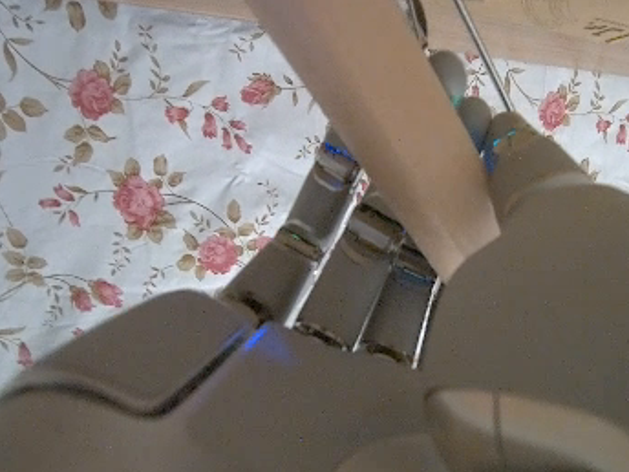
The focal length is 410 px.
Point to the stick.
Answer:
(353,85)

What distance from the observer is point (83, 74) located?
21.01 inches

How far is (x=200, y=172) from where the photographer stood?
0.553m

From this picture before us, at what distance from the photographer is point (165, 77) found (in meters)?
0.533

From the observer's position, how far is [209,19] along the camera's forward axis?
523 millimetres

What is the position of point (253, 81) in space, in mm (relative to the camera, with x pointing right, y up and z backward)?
(-68, 173, -535)

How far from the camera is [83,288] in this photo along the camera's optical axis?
57.7cm

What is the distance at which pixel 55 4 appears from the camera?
1.710ft

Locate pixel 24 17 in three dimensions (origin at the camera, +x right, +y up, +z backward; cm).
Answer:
(-29.7, 21.2, -52.3)

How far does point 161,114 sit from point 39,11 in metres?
0.143

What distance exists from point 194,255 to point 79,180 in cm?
14.7

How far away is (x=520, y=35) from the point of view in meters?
0.434

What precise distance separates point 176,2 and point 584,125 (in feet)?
1.782

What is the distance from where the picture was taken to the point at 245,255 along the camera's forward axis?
0.570 meters

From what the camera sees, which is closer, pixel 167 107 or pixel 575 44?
pixel 575 44

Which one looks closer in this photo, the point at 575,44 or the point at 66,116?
the point at 575,44

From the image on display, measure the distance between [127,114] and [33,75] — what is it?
3.70 inches
